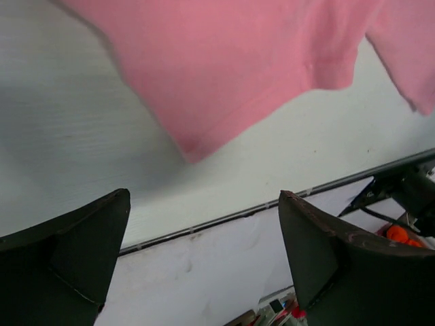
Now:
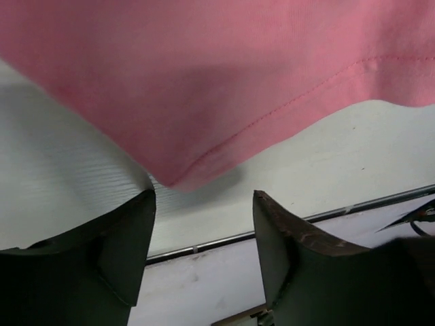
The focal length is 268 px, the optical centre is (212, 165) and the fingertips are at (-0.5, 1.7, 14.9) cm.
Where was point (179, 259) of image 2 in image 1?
[178, 239]
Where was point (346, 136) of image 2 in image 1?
[299, 121]
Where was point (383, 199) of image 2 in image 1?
[333, 183]
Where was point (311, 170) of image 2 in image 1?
[276, 151]
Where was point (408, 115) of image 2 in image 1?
[334, 103]
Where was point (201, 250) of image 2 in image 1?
[197, 230]
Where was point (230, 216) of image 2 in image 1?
[219, 197]
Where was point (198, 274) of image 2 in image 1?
[192, 261]
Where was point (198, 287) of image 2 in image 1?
[191, 280]
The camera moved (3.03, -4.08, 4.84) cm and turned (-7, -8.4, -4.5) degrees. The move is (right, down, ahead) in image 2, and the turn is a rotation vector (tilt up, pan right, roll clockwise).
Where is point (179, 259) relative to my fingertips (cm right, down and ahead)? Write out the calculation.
Match in image 1: (178, 239)
Lens distortion: small
Without the rotation = (178, 239) rotated by (7, 8.4, 4.5) degrees = (214, 203)
Disparity in y = 203 - 259 = -56 px
Pixels from centre = 203 - 165 = 38 px
Depth = (focal length · move down - pixels from centre · move ahead) / disparity = (268 · (-4.08) - 38 · 4.84) / (-56) = (-1093.44 - 183.92) / (-56) = -1277.36 / (-56) = 22.8 cm
Right of the camera = (x - centre x) · depth / focal length = (179 - 212) · 22.8 / 268 = -2.8 cm
Down from the camera = (y - centre y) · depth / focal length = (259 - 165) · 22.8 / 268 = 8.0 cm
Offset = (right, down, depth) - fingertips = (-2.8, 8.0, 22.8) - (-0.5, 1.7, 14.9) = (-2.3, 6.3, 7.9) cm
Would the fingertips close on that exact spot? no
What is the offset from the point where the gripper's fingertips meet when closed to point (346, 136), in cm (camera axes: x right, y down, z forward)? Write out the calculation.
Match in image 1: (299, 121)
Lens distortion: small
Without the rotation = (299, 121) rotated by (7, 8.4, 4.5) degrees = (353, 92)
Disparity in y = 92 - 136 = -44 px
Pixels from centre = 92 - 165 = -73 px
Depth = (focal length · move down - pixels from centre · move ahead) / disparity = (268 · (-4.08) - (-73) · 4.84) / (-44) = (-1093.44 - (-353.32)) / (-44) = -740.12 / (-44) = 16.8 cm
Right of the camera = (x - centre x) · depth / focal length = (346 - 212) · 16.8 / 268 = 8.4 cm
Down from the camera = (y - centre y) · depth / focal length = (136 - 165) · 16.8 / 268 = -1.8 cm
Offset = (right, down, depth) - fingertips = (8.4, -1.8, 16.8) - (-0.5, 1.7, 14.9) = (8.9, -3.5, 1.9) cm
Would the fingertips close on that exact spot? no
